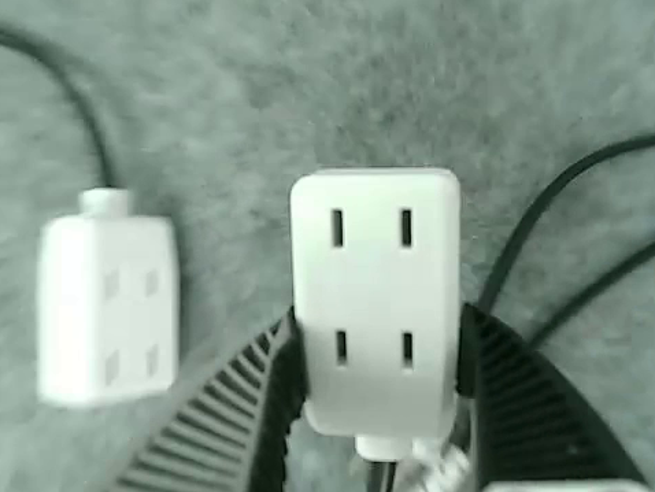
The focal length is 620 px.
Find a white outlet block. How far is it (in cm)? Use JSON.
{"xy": [374, 281], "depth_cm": 11.3}
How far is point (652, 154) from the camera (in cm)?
17.3
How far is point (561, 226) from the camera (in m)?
0.175
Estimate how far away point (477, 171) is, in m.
0.175
